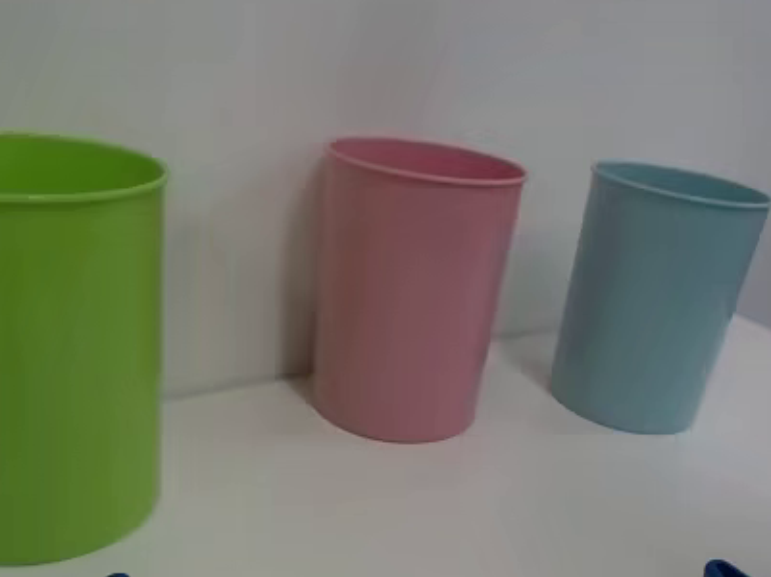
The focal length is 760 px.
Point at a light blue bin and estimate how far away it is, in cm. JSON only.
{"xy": [650, 297], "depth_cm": 64.7}
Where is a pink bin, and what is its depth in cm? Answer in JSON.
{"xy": [412, 291], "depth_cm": 56.3}
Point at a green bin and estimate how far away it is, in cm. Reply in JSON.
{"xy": [54, 345], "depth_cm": 38.7}
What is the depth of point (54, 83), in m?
0.498
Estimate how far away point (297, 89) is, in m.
0.595
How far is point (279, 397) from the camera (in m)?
0.665
